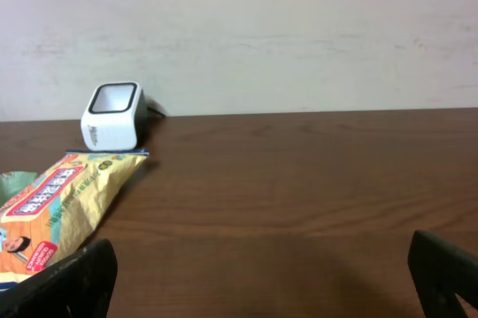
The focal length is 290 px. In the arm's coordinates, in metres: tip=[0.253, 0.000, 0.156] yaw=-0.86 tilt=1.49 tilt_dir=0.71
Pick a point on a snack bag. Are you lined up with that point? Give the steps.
Snack bag: at (38, 229)
Spot straight below the gripper: below the picture
Offset right in the picture ≈ -0.220 m
Offset up in the picture ≈ 0.142 m
Picture right, in the arm's axes = (cos(yaw), sin(yaw)) = (cos(-0.86), sin(-0.86)) = (0.652, -0.758)
Picture up, in the arm's axes = (-sin(yaw), cos(yaw)) = (0.758, 0.652)
Move = offset right · picture right + offset up · picture up = -0.220 · (0.652, -0.758) + 0.142 · (0.758, 0.652) = (-0.036, 0.259) m
New position = tip + move = (0.253, 0.000) + (-0.036, 0.259) = (0.217, 0.259) m
Length of the move = √((-0.036)² + 0.259²) = 0.261 m
Lined up (within 0.02 m)? 0.261 ≥ 0.02, so no
